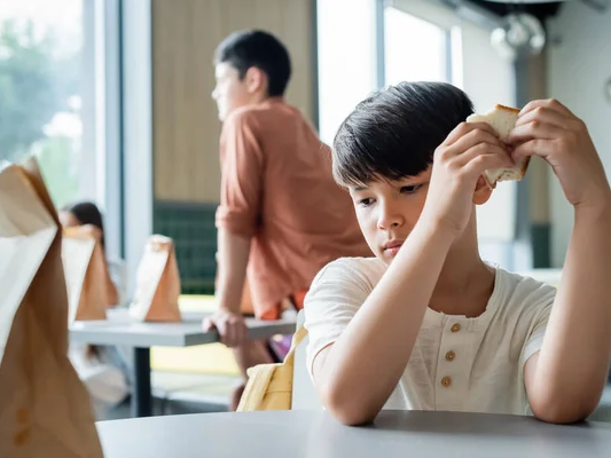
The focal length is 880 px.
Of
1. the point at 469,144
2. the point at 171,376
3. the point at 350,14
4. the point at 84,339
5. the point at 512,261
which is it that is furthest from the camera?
the point at 512,261

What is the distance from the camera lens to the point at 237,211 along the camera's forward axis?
2340mm

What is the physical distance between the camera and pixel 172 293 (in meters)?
2.45

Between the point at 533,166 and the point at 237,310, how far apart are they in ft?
26.8

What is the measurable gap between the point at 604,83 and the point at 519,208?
1.68 m

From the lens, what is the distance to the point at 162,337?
208 centimetres

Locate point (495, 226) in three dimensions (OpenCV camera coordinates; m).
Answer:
(2.06, -0.03, 9.55)

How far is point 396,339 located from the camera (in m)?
0.89

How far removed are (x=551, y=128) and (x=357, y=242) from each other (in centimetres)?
156

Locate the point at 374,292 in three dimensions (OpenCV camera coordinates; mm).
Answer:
(71, 65, 904)

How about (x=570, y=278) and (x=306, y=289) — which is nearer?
(x=570, y=278)

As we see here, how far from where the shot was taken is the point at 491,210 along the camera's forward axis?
9.44 meters

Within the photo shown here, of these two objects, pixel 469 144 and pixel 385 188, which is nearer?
pixel 469 144

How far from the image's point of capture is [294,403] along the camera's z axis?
3.82ft

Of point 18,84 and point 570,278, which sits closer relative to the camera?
point 570,278

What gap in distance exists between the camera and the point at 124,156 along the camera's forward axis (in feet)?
17.2

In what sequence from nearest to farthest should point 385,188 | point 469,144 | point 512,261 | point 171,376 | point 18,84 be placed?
point 469,144
point 385,188
point 171,376
point 18,84
point 512,261

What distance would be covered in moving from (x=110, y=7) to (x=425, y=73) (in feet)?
12.4

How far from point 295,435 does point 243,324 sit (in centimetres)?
141

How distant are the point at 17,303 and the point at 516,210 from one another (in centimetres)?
971

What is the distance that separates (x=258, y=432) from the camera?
0.81 m

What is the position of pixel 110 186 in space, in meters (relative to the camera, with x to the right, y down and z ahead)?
(-1.17, -0.26, 5.25)

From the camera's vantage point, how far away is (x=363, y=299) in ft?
3.58
